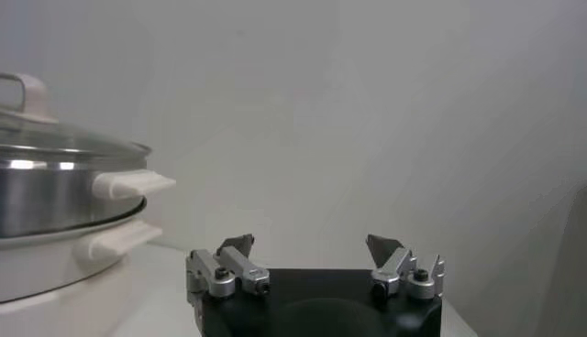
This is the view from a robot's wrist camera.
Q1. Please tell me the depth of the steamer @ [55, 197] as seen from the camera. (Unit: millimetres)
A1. 254 millimeters from the camera.

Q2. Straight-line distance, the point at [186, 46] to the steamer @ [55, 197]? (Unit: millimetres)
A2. Estimated: 453 millimeters.

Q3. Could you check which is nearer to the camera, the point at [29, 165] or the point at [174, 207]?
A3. Pretty sure it's the point at [29, 165].

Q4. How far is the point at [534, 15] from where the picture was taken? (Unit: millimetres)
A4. Around 572 millimeters.

